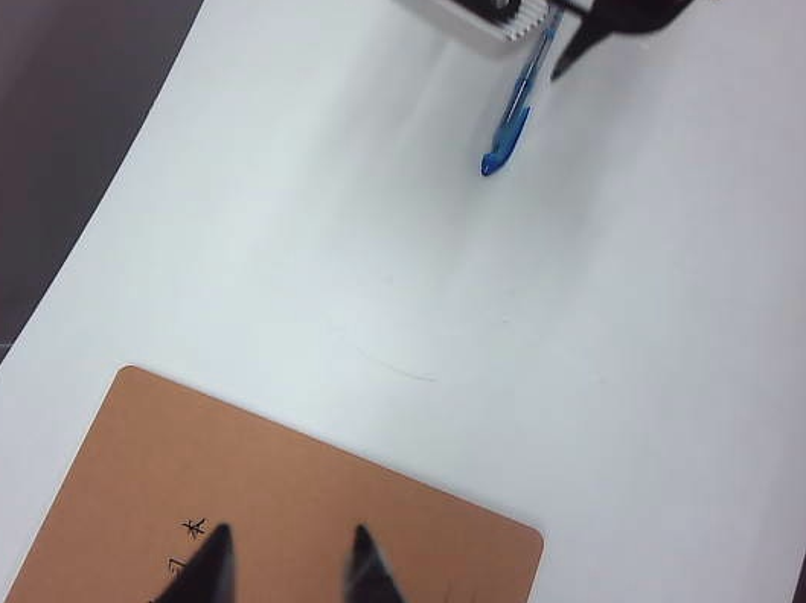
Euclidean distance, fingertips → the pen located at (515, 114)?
~36.8 centimetres
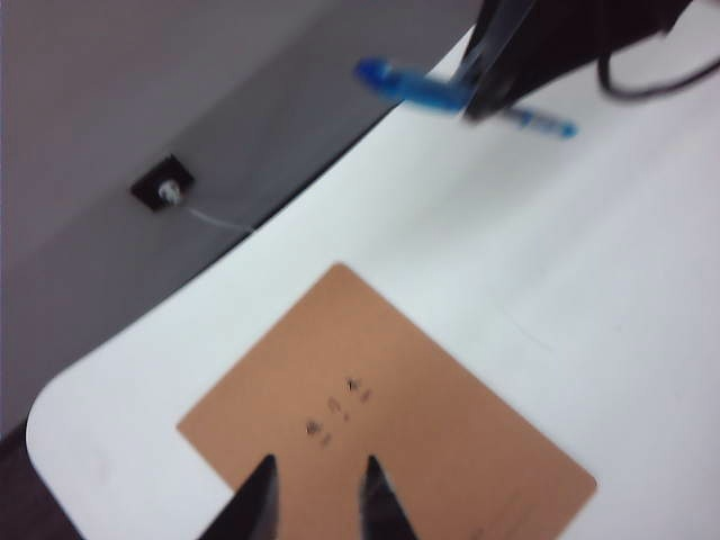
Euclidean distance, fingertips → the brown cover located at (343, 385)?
~29.9 centimetres
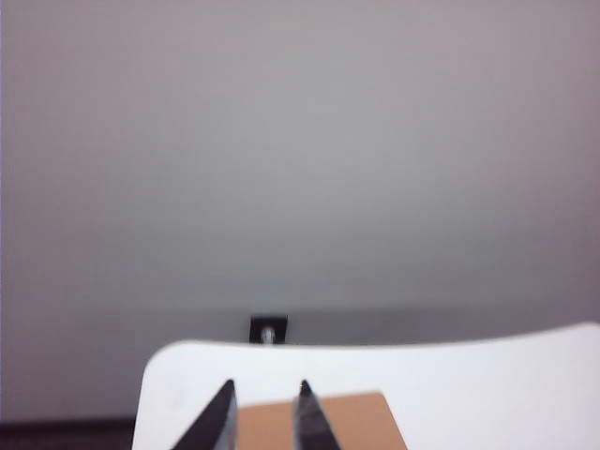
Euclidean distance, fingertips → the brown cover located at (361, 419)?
~43.9 centimetres
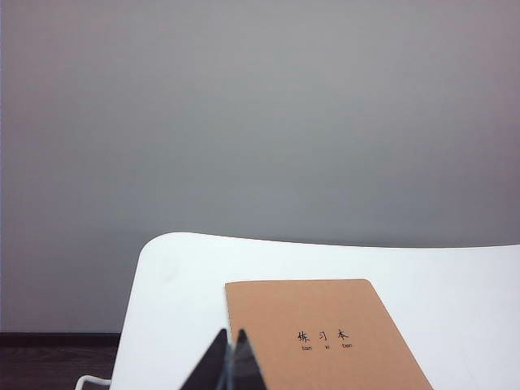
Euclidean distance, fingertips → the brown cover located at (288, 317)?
~31.4 centimetres
